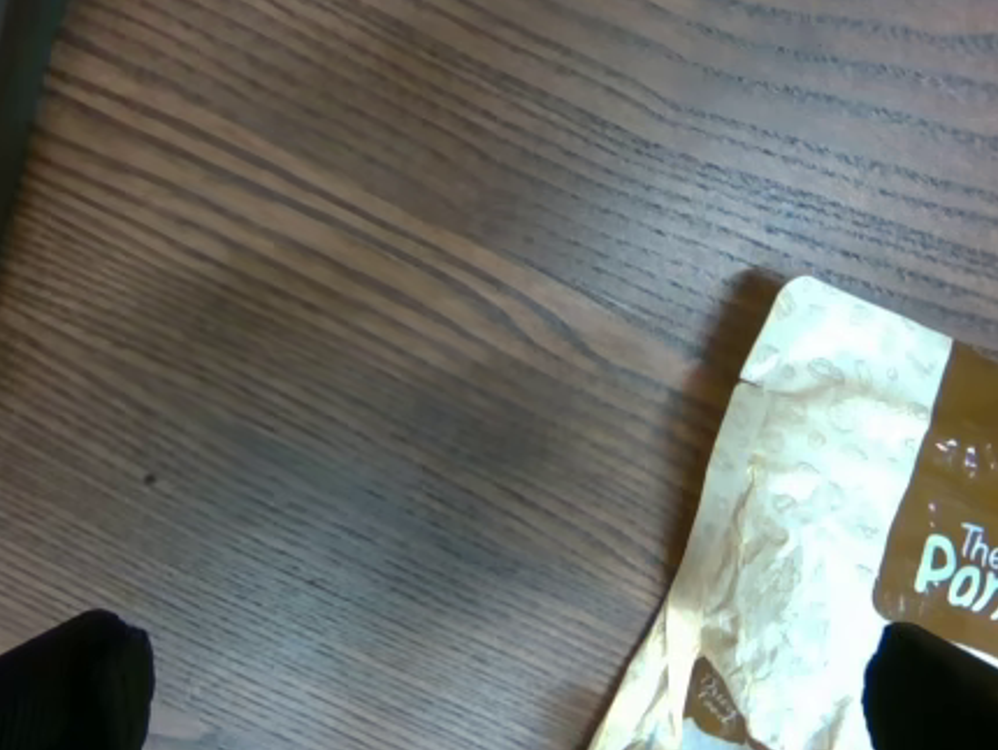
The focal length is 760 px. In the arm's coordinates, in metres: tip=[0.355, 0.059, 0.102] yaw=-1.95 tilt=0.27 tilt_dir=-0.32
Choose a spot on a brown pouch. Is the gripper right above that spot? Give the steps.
Brown pouch: at (931, 500)
Going straight down, the gripper lands at: (503, 440)
Offset right in the image: about 0.100 m
Offset up in the image: about -0.004 m
Image right, in the arm's axes = (cos(yaw), sin(yaw)) = (cos(-1.95), sin(-1.95)) = (-0.370, -0.929)
Image up, in the arm's axes = (-sin(yaw), cos(yaw)) = (0.929, -0.370)
Move = offset right * image right + offset up * image up = 0.100 * (-0.370, -0.929) + (-0.004) * (0.929, -0.370) = (-0.041, -0.091) m
Target = tip + move = (0.355, 0.059) + (-0.041, -0.091) = (0.314, -0.032) m
Distance to move = sqrt((-0.041)^2 + (-0.091)^2) = 0.100 m
Lined up (within 0.02 m)? 0.100 >= 0.02, so no
